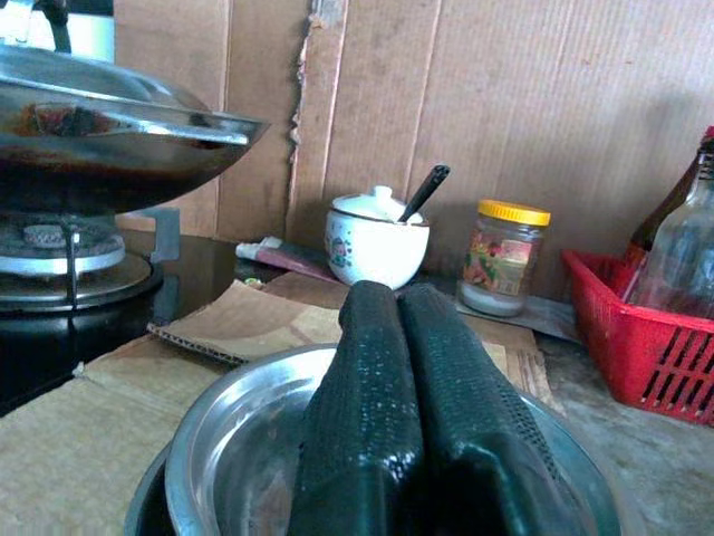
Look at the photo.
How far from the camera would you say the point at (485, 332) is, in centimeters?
Around 42.4 cm.

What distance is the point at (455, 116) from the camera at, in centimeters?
Around 53.1 cm.

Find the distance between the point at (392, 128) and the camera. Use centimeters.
Around 55.4 cm.

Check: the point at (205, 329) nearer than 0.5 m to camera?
Yes.

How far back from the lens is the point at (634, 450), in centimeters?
Around 27.8 cm.

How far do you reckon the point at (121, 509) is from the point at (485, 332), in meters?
Around 0.329 m.

